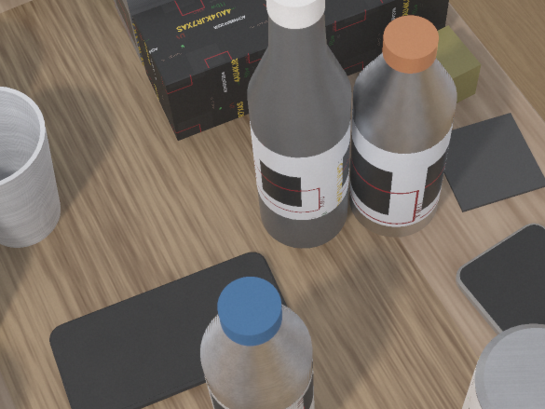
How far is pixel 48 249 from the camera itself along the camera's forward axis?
0.731 metres

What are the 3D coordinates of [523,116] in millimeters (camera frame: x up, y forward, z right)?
(63, 768, 179)

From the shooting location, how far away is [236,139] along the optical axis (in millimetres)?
768

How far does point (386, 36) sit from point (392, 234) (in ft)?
0.576

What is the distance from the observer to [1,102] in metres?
0.688

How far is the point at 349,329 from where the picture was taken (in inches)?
27.26

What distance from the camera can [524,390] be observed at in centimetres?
54.1

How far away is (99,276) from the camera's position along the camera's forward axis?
719 millimetres

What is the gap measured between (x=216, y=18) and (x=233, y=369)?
296 mm

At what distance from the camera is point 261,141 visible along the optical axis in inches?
24.67

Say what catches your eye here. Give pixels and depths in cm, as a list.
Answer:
- phone (144, 343): 68.5 cm
- bottle (300, 115): 59.3 cm

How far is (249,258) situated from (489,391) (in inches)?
8.62

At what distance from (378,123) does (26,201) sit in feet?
0.750

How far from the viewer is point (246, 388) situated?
0.531m

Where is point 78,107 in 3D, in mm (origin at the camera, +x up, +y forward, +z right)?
(71, 788, -142)
